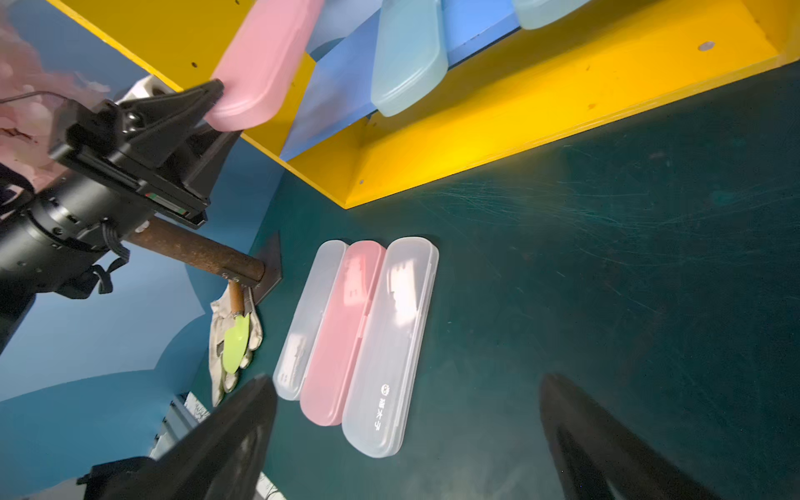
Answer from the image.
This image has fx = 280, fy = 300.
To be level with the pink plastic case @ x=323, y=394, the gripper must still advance 16.5 centimetres.
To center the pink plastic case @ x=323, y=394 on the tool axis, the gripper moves 9.7 centimetres left and 23.2 centimetres down.
